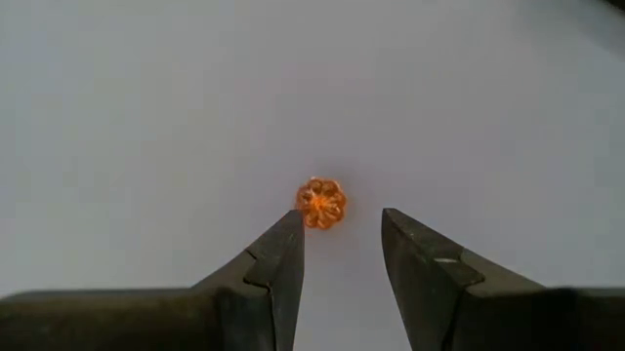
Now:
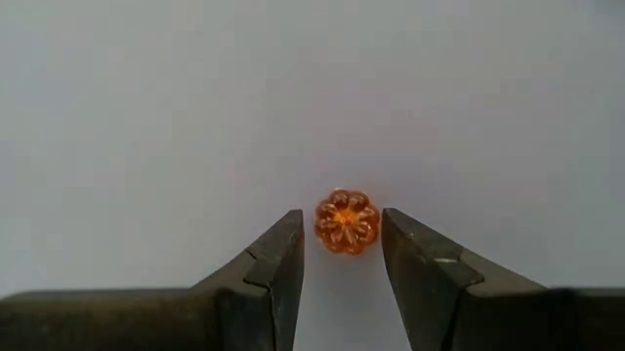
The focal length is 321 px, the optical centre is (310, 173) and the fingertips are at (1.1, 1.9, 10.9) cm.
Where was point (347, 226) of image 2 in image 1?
[320, 207]
